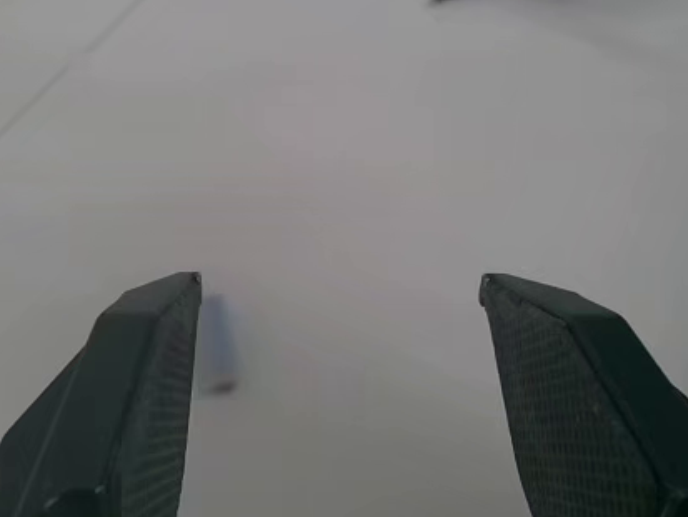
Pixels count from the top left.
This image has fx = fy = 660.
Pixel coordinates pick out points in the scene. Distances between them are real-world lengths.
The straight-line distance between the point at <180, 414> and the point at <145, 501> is 0.016 m.
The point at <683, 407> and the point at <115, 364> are 0.058 m apart.
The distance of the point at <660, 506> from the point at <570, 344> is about 0.019 m.
